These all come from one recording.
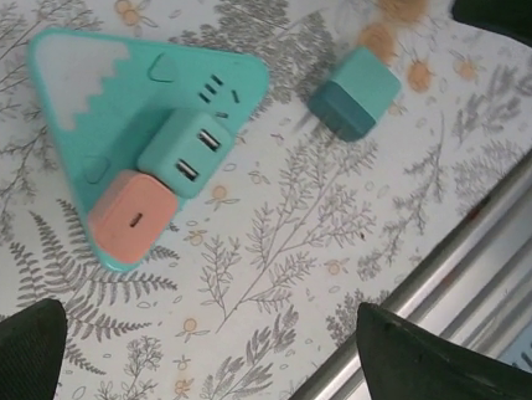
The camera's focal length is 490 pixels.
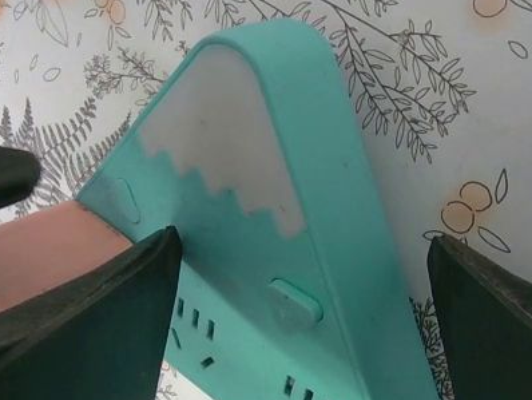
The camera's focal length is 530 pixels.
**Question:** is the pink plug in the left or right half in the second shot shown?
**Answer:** left

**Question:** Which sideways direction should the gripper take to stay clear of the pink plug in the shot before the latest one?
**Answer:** right

